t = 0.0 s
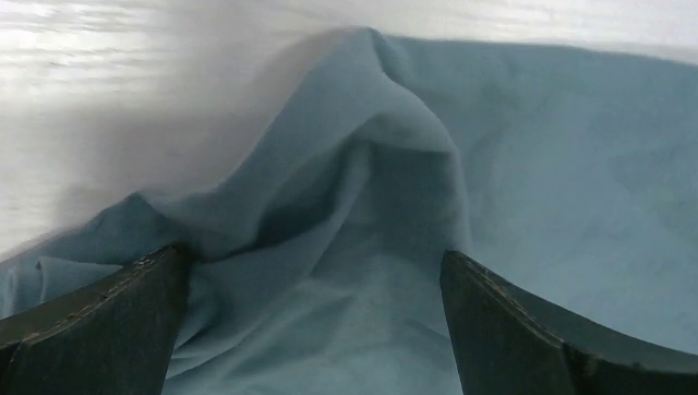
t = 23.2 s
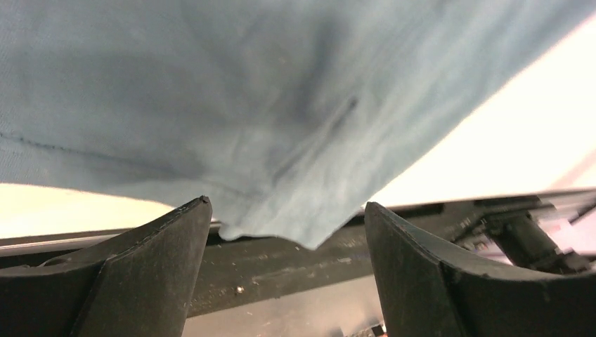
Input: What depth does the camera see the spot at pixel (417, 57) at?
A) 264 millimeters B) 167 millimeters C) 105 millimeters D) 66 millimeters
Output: B) 167 millimeters
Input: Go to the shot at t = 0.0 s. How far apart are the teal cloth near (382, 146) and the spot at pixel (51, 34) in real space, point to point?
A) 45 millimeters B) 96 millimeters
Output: B) 96 millimeters
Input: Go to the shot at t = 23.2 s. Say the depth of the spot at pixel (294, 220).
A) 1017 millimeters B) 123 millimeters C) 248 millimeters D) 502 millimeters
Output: C) 248 millimeters
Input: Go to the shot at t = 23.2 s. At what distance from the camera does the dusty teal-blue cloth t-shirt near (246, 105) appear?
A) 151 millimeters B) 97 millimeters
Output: A) 151 millimeters
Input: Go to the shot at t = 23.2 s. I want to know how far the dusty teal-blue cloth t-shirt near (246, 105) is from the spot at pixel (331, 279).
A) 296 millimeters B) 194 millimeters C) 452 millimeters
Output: A) 296 millimeters
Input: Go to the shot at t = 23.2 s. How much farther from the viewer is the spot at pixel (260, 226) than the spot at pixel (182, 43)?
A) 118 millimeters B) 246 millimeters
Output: A) 118 millimeters
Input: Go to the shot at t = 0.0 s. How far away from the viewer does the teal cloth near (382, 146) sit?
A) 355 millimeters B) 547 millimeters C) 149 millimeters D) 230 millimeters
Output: C) 149 millimeters
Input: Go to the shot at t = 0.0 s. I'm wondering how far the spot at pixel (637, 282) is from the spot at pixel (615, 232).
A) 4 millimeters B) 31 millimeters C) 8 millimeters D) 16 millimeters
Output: B) 31 millimeters
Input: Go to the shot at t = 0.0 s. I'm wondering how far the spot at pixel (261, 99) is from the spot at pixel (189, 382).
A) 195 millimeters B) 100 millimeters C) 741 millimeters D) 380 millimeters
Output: B) 100 millimeters
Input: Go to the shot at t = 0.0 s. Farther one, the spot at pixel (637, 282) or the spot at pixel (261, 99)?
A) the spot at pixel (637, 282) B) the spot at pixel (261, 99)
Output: A) the spot at pixel (637, 282)
